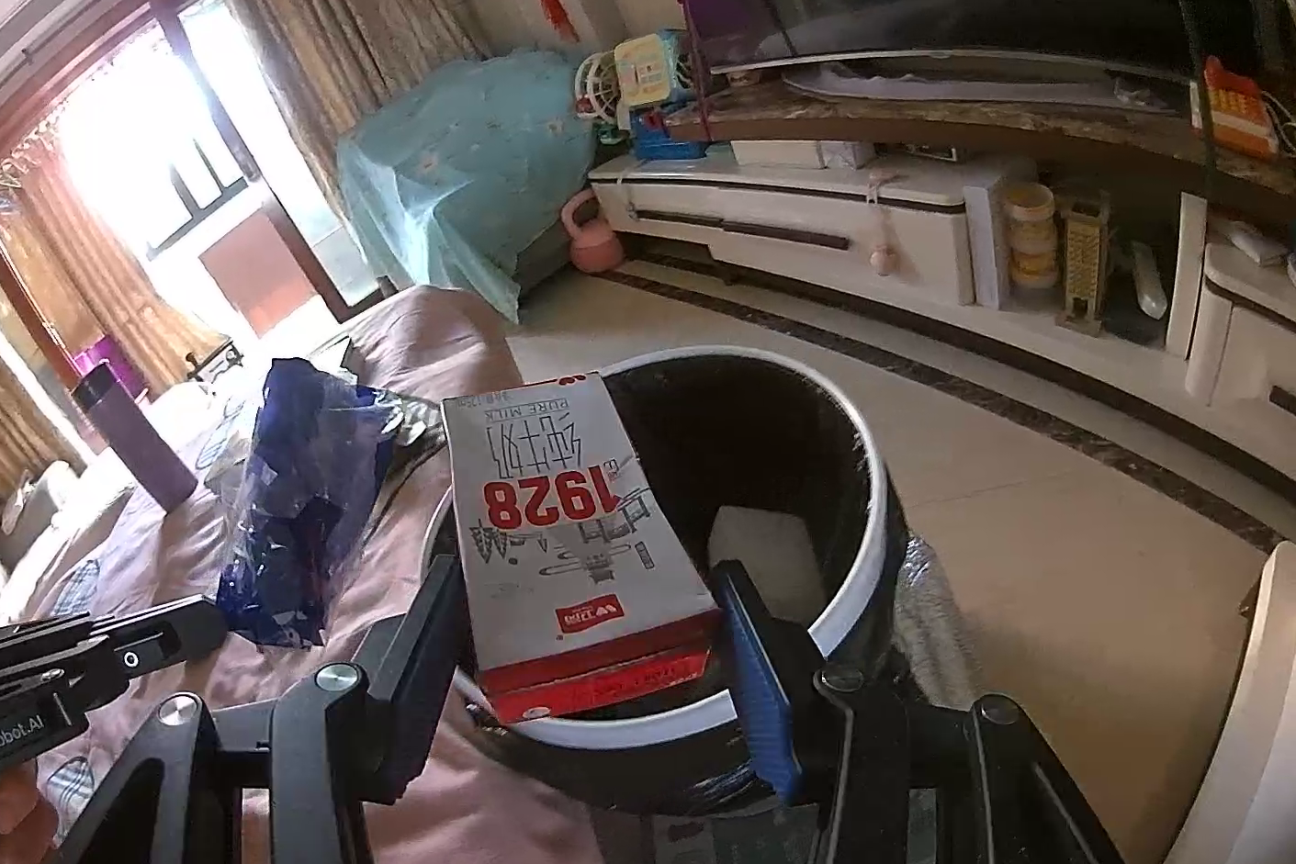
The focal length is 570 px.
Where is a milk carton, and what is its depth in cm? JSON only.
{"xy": [573, 528], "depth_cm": 12.0}
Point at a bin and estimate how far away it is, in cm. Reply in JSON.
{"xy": [849, 601], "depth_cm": 15.4}
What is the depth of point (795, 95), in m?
0.945
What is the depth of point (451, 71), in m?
1.965
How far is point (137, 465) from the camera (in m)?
0.512
